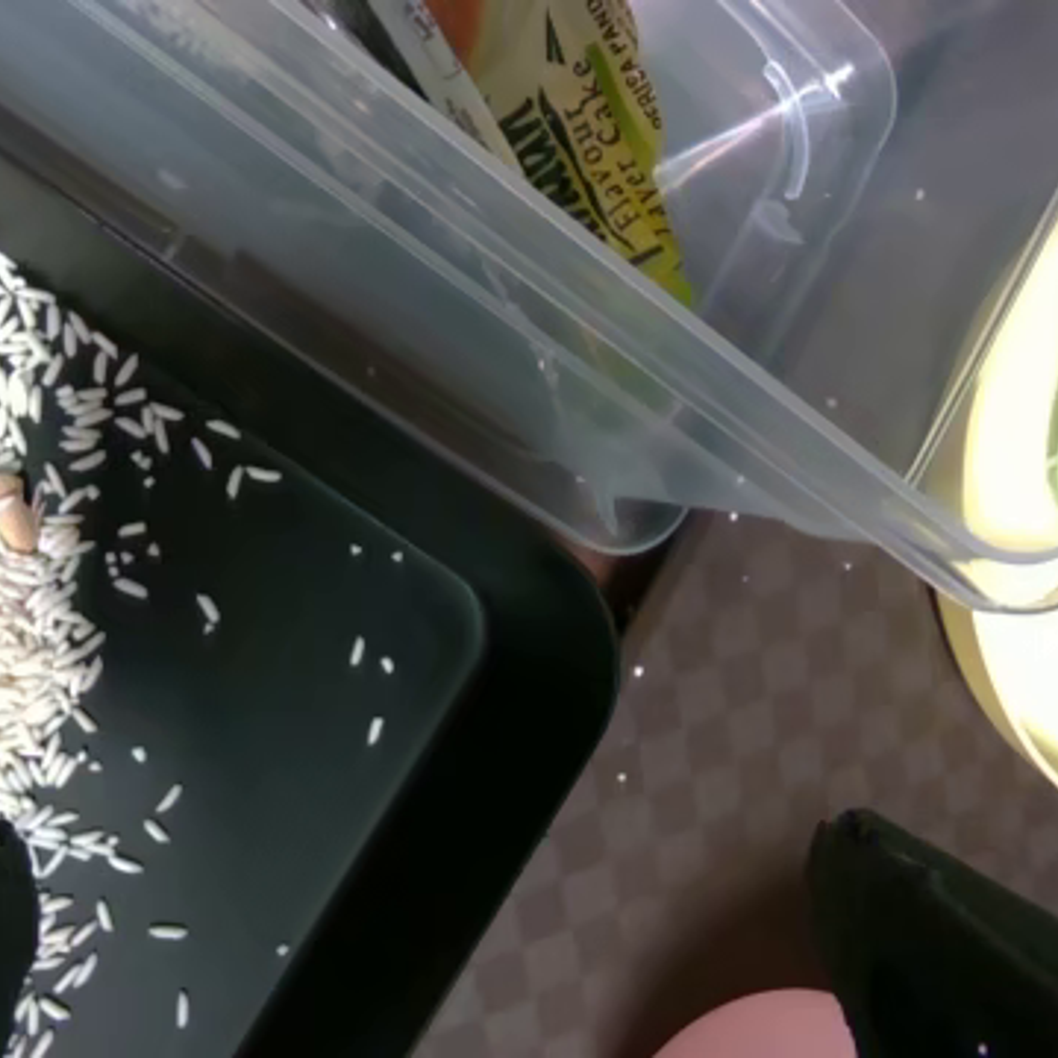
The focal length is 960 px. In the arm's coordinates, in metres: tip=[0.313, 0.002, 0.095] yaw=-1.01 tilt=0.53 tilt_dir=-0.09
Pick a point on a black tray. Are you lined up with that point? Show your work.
Black tray: at (345, 853)
Where the gripper would land: (237, 674)
Error right in the image: about 0.022 m
Error up in the image: about -0.040 m
Image right, in the arm's axes = (cos(yaw), sin(yaw)) = (cos(-1.01), sin(-1.01)) = (0.532, -0.847)
Image up, in the arm's axes = (-sin(yaw), cos(yaw)) = (0.847, 0.532)
Move = error right * image right + error up * image up = 0.022 * (0.532, -0.847) + (-0.040) * (0.847, 0.532) = (-0.022, -0.040) m
Goal = tip + move = (0.313, 0.002) + (-0.022, -0.040) = (0.291, -0.038) m
Distance to move = sqrt((-0.022)^2 + (-0.040)^2) = 0.046 m
Lined up (within 0.02 m)? 0.046 >= 0.02, so no
